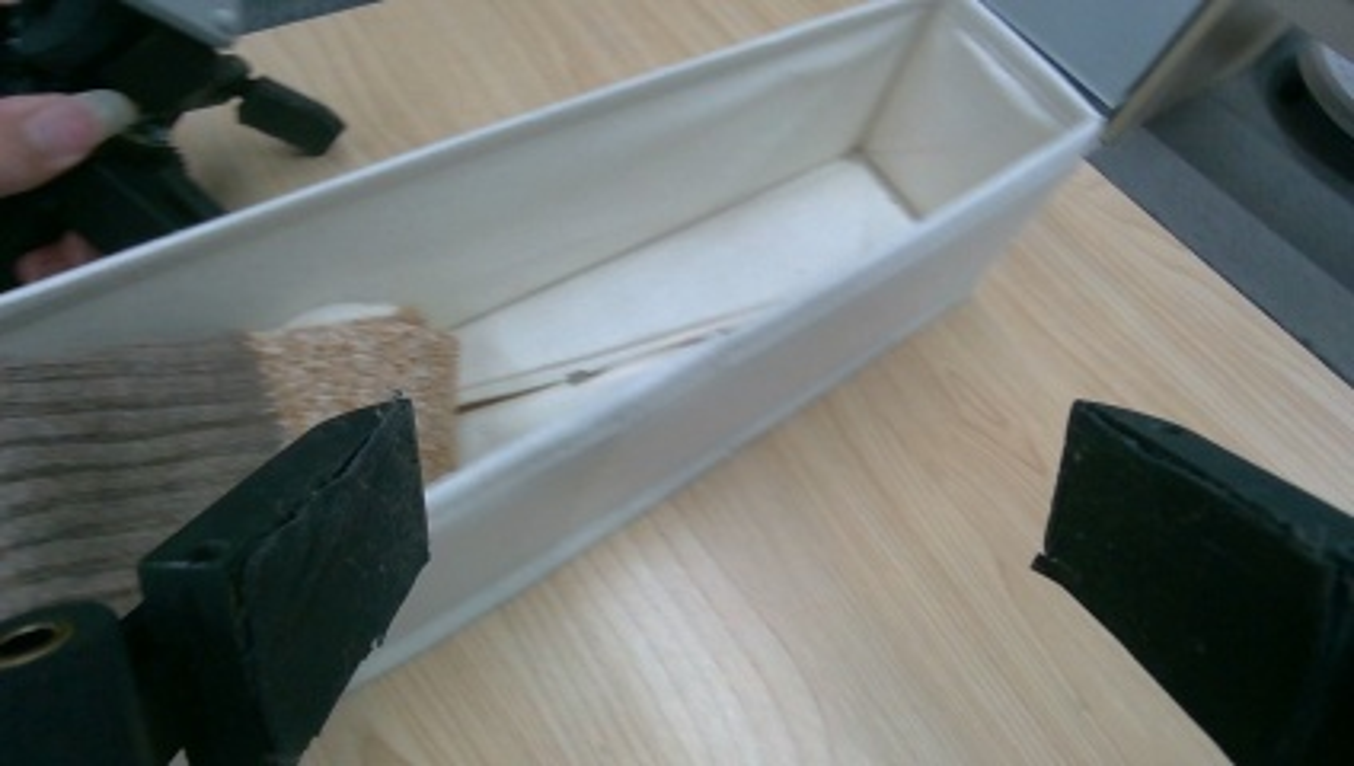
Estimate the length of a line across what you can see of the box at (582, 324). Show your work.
True span: about 14.7 cm
Opposite edges: (509, 121), (648, 506)
Span in the image = sqrt((648 - 509)^2 + (506 - 121)^2) = 409 px
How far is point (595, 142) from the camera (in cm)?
25.1
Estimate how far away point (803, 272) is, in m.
0.325
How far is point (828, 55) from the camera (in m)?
0.289
